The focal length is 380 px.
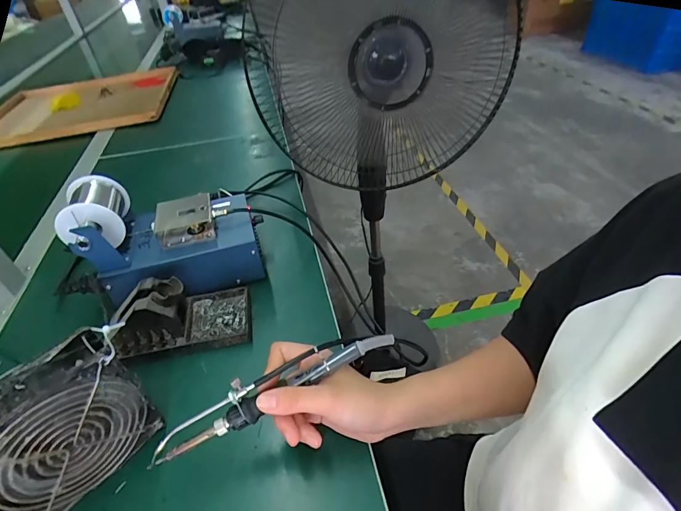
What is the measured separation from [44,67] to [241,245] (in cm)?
253.0

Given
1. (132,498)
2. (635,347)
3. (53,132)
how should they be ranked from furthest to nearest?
(53,132), (132,498), (635,347)

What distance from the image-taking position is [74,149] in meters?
0.881

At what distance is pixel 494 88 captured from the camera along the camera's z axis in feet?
1.982

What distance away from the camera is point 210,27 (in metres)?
1.655

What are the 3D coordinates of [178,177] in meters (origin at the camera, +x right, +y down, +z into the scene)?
(-0.362, -0.175, 0.858)

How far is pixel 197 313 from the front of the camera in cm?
46.4

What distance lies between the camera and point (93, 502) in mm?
321

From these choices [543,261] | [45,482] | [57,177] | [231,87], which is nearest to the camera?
[45,482]

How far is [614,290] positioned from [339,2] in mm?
514

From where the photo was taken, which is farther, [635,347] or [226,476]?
[226,476]

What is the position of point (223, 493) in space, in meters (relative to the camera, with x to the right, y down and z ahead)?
(-0.099, 0.202, 0.326)

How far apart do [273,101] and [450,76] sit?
0.884 ft

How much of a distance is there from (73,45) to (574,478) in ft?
9.092

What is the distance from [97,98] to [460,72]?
3.729 feet

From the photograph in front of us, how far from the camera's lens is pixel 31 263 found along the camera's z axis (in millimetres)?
552

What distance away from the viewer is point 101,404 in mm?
302

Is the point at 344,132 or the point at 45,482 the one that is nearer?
the point at 45,482

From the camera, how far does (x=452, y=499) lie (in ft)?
1.682

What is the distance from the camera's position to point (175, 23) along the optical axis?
1.547 m

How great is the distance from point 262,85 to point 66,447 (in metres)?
0.497

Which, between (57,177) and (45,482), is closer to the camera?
(45,482)

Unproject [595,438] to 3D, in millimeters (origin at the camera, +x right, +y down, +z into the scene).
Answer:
(130, 93, 196)
